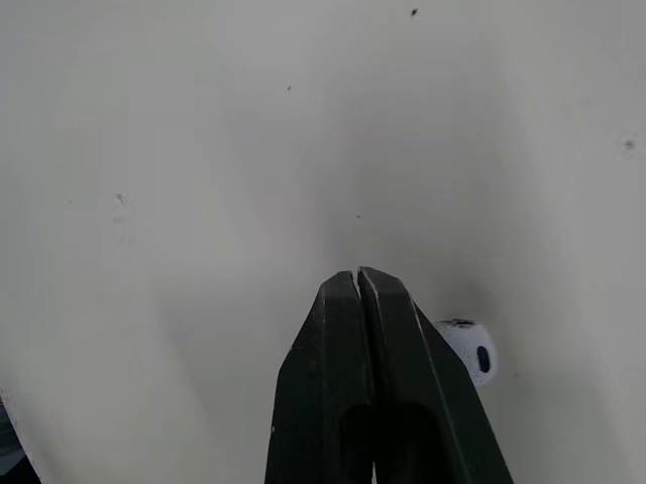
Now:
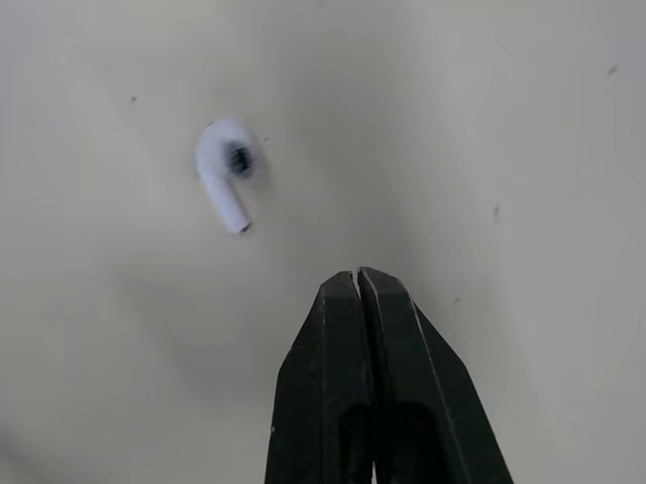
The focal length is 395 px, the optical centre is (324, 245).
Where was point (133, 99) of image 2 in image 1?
hidden
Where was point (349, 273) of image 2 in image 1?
on the gripper
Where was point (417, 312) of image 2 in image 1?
on the gripper
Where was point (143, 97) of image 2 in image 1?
hidden
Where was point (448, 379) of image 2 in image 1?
on the gripper
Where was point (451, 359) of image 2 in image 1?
on the gripper
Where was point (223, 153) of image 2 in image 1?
hidden
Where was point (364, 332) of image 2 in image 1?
on the gripper
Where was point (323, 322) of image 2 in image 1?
on the gripper
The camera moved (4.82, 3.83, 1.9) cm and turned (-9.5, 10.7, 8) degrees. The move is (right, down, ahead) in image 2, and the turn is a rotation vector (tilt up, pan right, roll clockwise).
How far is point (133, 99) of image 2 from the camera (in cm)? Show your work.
In image 1: hidden, so can't triangulate
Depth by eye ≈ 10.1 cm
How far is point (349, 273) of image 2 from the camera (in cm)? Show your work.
In image 1: it moves with the camera, so can't triangulate
Depth by eye ≈ 9.5 cm
